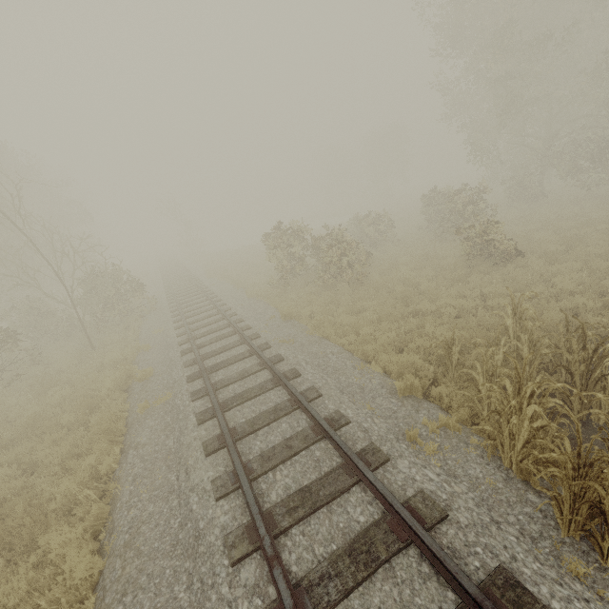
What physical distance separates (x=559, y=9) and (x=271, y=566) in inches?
1281

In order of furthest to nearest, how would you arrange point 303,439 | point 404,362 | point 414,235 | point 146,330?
point 414,235, point 146,330, point 404,362, point 303,439

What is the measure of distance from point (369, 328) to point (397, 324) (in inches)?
33.2

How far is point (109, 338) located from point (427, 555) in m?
15.0

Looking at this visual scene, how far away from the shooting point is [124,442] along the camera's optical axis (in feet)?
22.9

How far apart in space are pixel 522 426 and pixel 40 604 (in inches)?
272

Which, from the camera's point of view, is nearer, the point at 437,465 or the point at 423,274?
the point at 437,465

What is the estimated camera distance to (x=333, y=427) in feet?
17.7

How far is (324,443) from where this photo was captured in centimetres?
517

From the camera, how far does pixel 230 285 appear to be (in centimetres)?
1894

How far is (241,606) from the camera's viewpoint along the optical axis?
10.9 feet

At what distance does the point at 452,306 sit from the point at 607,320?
3.29 meters

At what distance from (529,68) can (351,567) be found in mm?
23567

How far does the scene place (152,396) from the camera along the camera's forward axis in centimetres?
834

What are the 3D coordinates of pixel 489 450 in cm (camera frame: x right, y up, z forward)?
(267, -211, 440)

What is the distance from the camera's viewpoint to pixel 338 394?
636 centimetres

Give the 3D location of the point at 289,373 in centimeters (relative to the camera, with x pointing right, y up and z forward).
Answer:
(-36, -168, 741)

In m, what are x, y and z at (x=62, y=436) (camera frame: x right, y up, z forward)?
(-5.99, -3.26, 7.53)

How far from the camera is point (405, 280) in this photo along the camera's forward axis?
12.1 m

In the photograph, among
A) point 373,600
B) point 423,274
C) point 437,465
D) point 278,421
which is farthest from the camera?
point 423,274

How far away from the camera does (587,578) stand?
301cm

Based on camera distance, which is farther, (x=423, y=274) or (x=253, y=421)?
(x=423, y=274)

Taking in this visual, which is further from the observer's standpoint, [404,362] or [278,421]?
[404,362]
